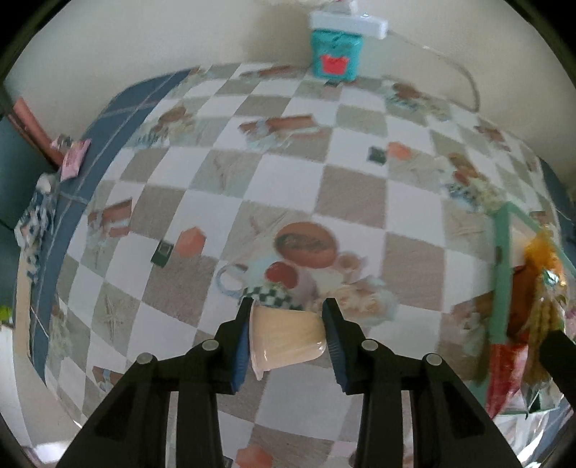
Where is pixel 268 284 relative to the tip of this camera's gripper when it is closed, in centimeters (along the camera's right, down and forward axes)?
(-1.4, -0.6, 4.2)

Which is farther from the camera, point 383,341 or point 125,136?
point 125,136

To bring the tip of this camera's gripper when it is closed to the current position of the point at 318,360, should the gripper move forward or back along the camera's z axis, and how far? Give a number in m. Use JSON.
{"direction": "forward", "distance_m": 0.019}

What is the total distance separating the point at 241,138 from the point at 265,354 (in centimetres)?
22.8

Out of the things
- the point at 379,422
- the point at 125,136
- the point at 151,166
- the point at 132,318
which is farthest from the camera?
the point at 125,136

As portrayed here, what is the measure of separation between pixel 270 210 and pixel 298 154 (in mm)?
73

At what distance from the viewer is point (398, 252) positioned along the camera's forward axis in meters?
0.175

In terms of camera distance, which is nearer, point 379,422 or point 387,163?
point 379,422

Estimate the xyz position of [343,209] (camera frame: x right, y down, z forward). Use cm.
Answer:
(5.1, -3.4, 19.2)

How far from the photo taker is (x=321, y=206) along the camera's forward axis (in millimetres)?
195

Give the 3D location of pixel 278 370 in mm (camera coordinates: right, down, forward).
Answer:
(-7, 92, 148)

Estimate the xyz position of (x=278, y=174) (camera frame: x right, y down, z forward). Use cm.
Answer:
(-0.9, -7.3, 21.1)

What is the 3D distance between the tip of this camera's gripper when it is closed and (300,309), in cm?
3.7

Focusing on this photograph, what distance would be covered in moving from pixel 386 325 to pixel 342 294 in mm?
45

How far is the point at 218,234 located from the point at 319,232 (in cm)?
8.9

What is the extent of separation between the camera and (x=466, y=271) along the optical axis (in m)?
0.163

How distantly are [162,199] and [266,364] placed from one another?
0.650 feet

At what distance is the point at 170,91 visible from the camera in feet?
1.007

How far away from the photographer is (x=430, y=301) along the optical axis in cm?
15.7

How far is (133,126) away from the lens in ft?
0.911

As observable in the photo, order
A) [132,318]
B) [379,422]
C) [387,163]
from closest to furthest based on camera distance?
[379,422] < [132,318] < [387,163]

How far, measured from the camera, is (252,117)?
0.811ft

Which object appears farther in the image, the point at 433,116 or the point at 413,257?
the point at 433,116

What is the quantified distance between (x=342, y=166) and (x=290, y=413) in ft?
0.751

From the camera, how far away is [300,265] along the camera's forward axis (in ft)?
0.579

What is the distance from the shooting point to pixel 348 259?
0.577ft

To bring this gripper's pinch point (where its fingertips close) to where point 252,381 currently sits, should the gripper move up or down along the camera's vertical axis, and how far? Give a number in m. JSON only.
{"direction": "down", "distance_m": 0.068}
